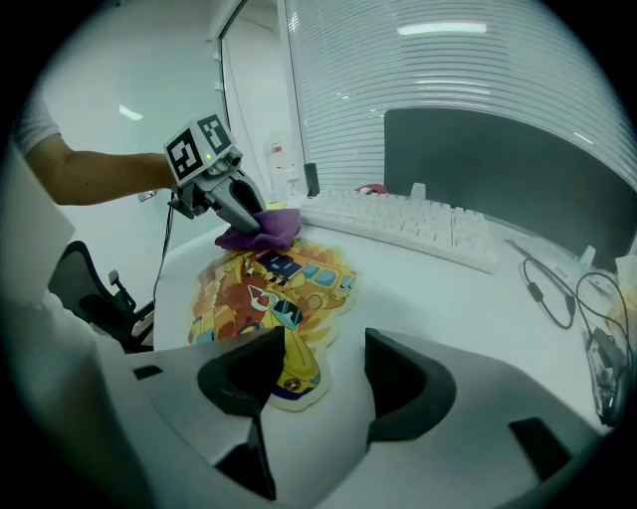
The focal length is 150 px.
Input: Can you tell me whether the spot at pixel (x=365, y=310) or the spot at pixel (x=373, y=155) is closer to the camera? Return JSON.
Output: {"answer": "spot at pixel (x=365, y=310)"}
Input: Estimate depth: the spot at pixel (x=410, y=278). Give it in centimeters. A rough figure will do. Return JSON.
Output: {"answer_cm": 15}
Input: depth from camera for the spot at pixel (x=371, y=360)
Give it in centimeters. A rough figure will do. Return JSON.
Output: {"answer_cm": 8}
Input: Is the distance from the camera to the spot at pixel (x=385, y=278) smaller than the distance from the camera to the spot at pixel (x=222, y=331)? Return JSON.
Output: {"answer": false}
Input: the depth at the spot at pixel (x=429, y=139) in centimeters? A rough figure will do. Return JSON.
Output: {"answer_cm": 27}
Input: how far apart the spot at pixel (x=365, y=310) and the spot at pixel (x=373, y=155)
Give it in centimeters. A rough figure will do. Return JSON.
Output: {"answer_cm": 49}
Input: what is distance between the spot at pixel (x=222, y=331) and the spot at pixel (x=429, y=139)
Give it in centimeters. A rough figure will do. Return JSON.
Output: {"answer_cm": 52}
